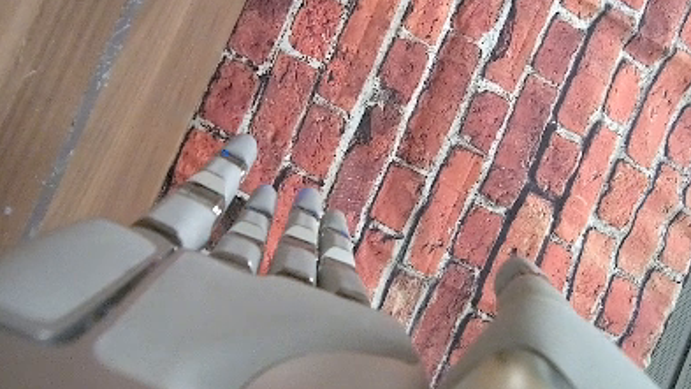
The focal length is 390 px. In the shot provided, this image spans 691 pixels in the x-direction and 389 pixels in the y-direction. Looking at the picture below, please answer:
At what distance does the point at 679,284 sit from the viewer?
2.178 feet

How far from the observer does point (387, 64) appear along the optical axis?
558mm

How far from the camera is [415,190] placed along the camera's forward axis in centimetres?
58.3

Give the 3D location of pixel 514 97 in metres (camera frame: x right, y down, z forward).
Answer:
(0.255, -0.136, 0.584)

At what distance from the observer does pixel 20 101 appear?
197mm

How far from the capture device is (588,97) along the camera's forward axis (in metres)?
0.602

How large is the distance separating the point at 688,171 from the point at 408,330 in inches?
20.61

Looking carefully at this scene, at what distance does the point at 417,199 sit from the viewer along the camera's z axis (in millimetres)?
585

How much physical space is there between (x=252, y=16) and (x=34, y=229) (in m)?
0.362

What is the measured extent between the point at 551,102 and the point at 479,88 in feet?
0.389

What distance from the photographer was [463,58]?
571 millimetres

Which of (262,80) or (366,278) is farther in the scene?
(366,278)

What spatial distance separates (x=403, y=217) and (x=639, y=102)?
41.8cm

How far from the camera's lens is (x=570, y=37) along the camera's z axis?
0.587m

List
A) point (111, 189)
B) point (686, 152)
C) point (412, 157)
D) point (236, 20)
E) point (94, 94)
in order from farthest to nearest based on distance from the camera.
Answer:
point (686, 152) > point (412, 157) > point (236, 20) > point (111, 189) > point (94, 94)

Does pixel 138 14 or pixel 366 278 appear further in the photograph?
pixel 366 278

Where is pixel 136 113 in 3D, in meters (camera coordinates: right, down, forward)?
(-0.180, -0.065, 0.336)

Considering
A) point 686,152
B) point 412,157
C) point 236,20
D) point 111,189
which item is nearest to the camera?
point 111,189

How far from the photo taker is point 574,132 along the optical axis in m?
0.604

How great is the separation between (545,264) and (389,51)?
0.390m

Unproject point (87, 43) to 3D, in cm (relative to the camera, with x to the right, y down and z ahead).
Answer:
(-15.2, -8.2, 22.9)

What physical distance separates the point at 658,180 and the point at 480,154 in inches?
12.45

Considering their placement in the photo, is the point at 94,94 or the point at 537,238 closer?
the point at 94,94
